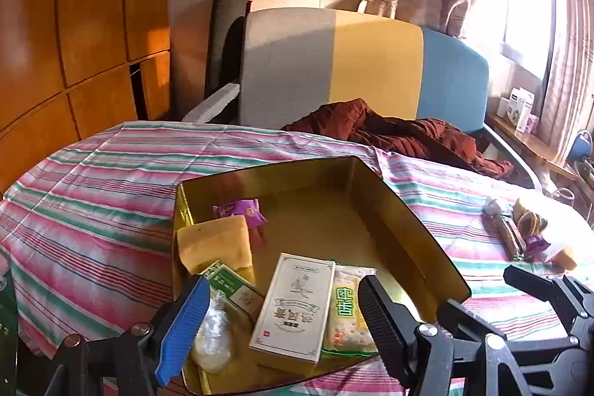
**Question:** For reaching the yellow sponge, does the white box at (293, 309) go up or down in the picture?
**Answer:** Up.

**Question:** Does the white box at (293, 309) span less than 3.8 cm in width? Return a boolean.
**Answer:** False

